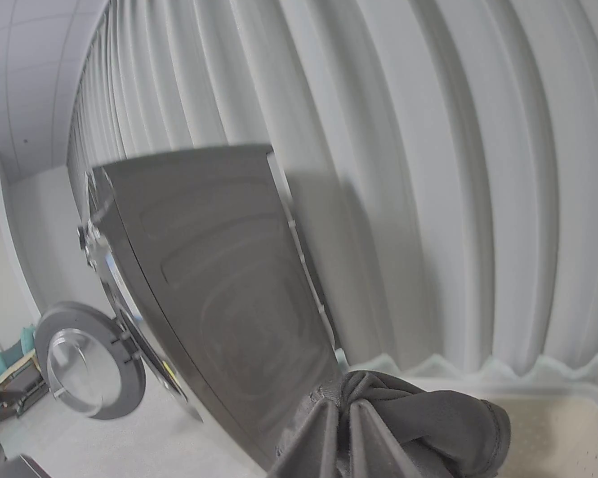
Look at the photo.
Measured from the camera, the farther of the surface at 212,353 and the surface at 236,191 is the surface at 236,191.
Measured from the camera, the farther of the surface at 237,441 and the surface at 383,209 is the surface at 383,209.
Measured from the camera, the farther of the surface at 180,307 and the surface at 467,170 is the surface at 467,170.
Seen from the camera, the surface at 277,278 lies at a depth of 54.6 cm.
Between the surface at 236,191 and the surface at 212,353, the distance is 32.3 cm.
